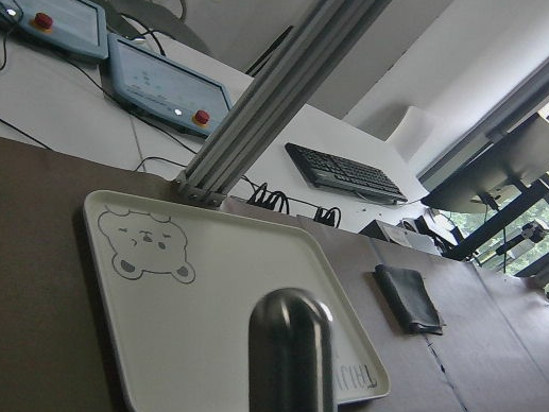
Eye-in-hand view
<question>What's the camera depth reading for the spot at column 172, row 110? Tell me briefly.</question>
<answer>The depth is 902 mm.</answer>
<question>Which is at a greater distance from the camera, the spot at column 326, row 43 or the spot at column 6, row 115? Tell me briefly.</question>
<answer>That's the spot at column 6, row 115.</answer>
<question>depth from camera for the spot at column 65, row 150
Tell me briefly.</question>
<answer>It's roughly 663 mm from the lens.</answer>
